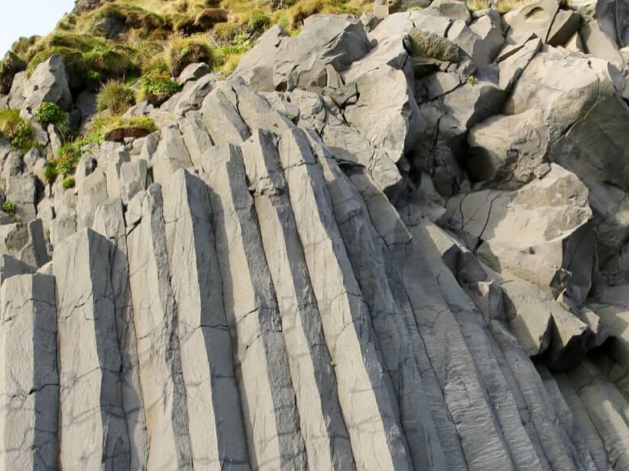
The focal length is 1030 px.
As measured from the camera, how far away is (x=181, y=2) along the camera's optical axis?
3363cm

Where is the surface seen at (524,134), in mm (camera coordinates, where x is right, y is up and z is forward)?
(3347, 1603, 16277)

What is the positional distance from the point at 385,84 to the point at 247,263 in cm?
600

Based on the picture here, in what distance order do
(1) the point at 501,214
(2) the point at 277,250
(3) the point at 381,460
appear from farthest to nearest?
(1) the point at 501,214 → (2) the point at 277,250 → (3) the point at 381,460

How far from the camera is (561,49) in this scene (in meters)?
18.4

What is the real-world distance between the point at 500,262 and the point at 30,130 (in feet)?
39.4

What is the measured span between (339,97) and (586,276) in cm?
491

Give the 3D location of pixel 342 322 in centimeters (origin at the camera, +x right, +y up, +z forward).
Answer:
(31, -93, 1092)

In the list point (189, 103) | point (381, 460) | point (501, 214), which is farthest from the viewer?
point (189, 103)

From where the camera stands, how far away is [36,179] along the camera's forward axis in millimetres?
20366

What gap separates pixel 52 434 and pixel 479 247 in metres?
7.00

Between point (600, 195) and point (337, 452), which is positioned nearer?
point (337, 452)

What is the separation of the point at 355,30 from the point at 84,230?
7.68 meters

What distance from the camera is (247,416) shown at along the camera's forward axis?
34.1ft

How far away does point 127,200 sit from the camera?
42.2 ft

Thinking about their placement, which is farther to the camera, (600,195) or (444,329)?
(600,195)

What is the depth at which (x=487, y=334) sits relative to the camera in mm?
12661

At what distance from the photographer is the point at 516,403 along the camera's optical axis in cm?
1170

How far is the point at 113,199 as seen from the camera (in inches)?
560

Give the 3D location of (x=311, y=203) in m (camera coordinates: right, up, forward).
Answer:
(-0.02, 0.37, 12.20)

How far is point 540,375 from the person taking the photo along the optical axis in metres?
13.2

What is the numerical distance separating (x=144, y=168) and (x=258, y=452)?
5766 mm

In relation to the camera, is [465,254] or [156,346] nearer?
[156,346]
